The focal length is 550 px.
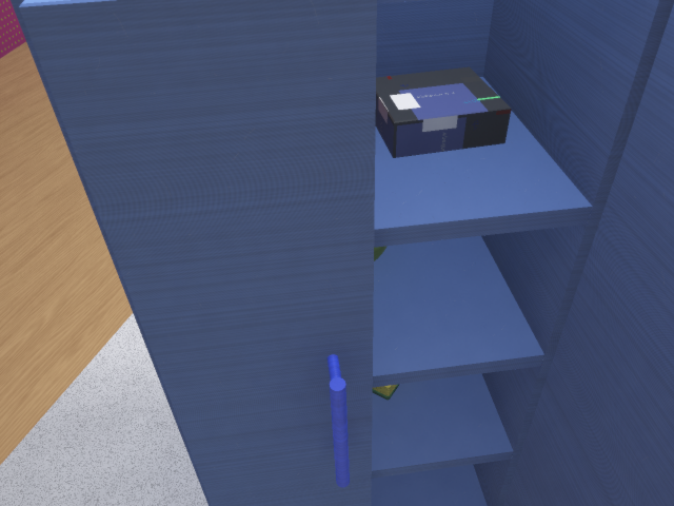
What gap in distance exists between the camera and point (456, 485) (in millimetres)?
666

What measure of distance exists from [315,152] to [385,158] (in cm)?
13.1

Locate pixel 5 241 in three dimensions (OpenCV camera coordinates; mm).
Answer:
(-1428, -48, 2370)

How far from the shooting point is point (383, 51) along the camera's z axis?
485 mm

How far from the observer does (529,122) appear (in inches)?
16.85

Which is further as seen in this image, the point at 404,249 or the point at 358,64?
the point at 404,249

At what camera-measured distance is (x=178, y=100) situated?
257 mm

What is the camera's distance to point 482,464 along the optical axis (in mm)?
645

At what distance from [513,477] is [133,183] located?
48.5cm

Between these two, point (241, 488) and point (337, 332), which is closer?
point (337, 332)

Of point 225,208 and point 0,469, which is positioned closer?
point 225,208

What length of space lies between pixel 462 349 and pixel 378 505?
30.0 cm

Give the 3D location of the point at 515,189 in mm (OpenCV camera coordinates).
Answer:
(120, -43, 369)

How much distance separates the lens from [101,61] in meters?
0.242

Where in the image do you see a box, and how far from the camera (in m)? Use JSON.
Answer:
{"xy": [438, 112], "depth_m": 0.395}

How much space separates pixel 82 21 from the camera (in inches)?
9.08

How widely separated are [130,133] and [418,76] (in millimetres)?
260

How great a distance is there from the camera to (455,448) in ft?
1.785
